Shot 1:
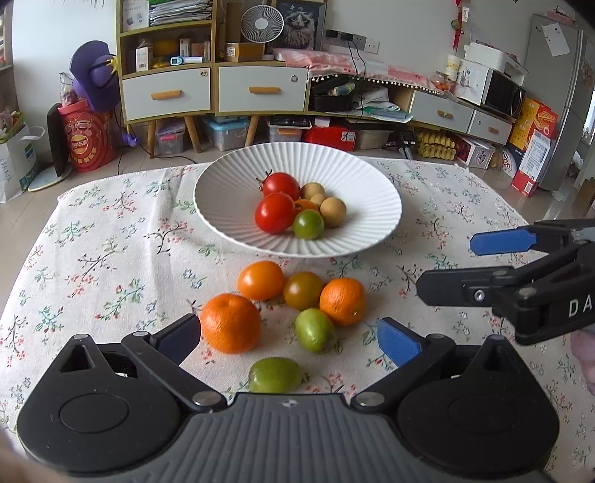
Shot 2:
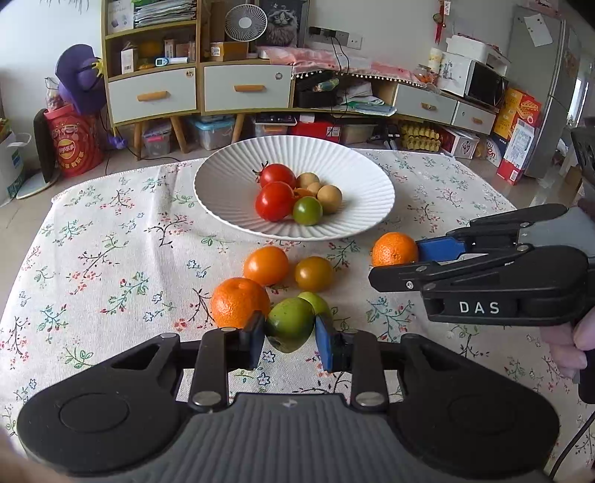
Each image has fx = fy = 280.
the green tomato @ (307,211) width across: 2.8 centimetres
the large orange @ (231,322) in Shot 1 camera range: 16.9 centimetres
